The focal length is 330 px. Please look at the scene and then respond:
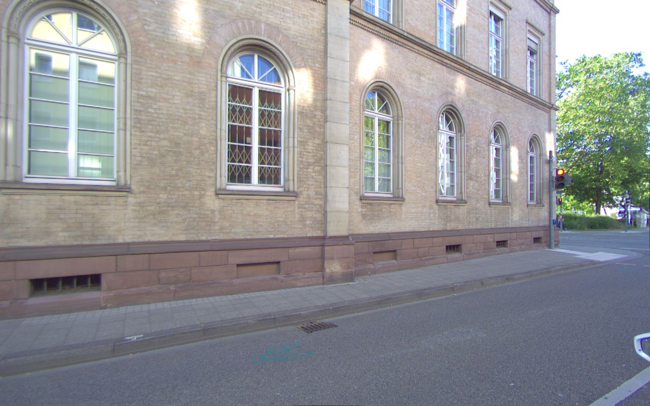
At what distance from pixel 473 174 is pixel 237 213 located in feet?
26.7

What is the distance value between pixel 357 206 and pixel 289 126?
2.46 m

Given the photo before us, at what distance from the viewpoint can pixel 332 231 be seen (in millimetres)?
6979

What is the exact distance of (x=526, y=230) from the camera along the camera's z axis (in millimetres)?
13238

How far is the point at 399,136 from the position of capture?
344 inches

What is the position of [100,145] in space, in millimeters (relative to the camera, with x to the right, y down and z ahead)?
(-3900, -986, 5734)

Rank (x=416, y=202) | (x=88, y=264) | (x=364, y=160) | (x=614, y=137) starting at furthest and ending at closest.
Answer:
(x=614, y=137), (x=416, y=202), (x=364, y=160), (x=88, y=264)

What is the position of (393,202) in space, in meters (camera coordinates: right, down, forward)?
(1.69, -0.08, 8.57)

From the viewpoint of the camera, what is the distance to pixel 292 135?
21.8ft

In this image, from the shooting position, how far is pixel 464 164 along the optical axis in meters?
10.7

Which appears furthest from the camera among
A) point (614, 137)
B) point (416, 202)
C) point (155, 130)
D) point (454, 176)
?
point (614, 137)

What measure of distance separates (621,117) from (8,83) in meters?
35.8

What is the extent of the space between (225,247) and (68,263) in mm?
2255

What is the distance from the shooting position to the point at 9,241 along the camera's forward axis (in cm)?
463

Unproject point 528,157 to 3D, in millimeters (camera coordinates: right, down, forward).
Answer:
(8732, -2011, 14436)

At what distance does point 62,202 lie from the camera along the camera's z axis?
16.1 feet

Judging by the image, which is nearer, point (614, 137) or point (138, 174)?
point (138, 174)

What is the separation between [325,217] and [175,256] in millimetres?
2873

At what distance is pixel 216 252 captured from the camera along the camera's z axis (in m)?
5.88

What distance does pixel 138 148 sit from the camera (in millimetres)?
5366

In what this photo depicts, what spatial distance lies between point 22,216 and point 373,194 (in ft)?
21.2

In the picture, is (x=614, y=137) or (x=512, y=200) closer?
(x=512, y=200)

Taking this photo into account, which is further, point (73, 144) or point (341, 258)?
point (341, 258)
